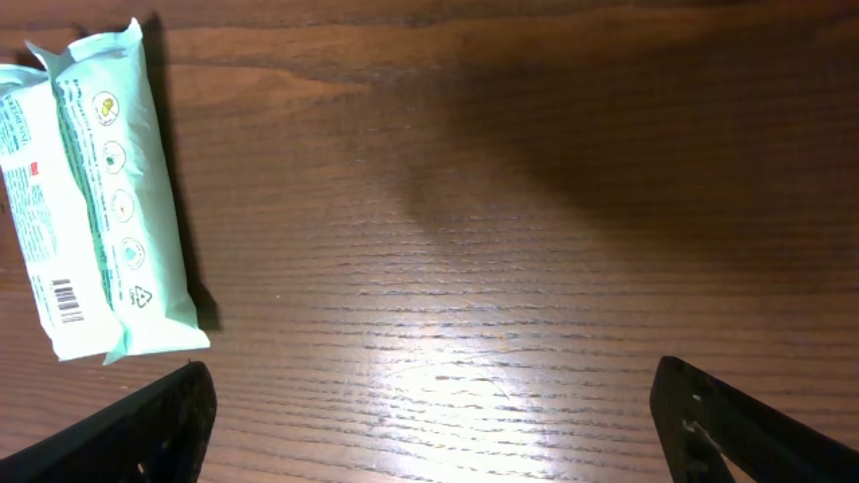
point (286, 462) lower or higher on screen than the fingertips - lower
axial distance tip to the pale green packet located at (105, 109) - 3.9 in
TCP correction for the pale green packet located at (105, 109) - left by 4.9 in and up by 1.9 in
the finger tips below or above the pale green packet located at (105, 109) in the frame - below
